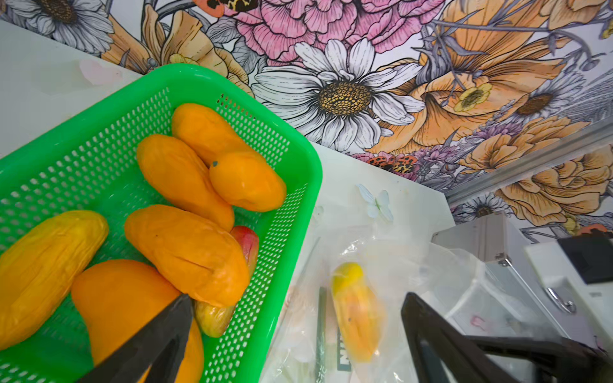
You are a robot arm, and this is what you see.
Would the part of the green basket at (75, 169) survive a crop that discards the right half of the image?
yes
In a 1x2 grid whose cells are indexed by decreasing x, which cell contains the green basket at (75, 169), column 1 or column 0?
column 1
